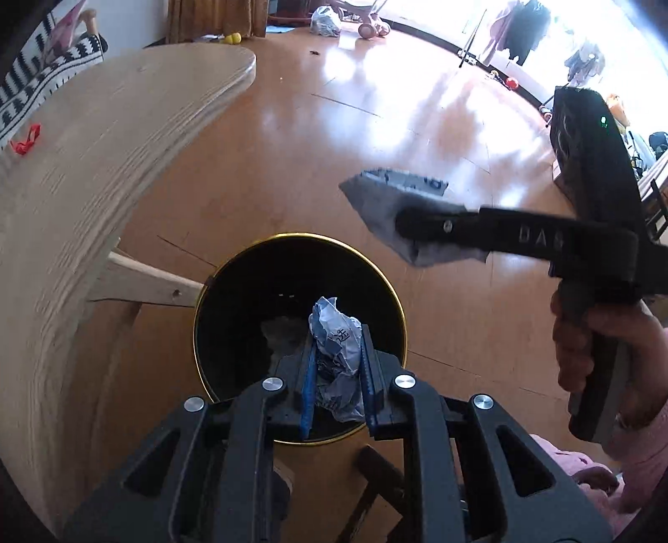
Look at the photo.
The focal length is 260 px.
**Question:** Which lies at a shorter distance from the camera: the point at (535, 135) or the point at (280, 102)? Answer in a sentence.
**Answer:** Of the point at (535, 135) and the point at (280, 102), nearest the camera position is the point at (280, 102).

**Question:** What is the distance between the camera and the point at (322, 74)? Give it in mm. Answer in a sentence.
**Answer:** Judging by eye, the point at (322, 74) is 1012 millimeters from the camera.

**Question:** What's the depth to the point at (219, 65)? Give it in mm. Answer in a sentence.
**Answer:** Along the camera's viewing axis, the point at (219, 65) is 158 millimeters out.

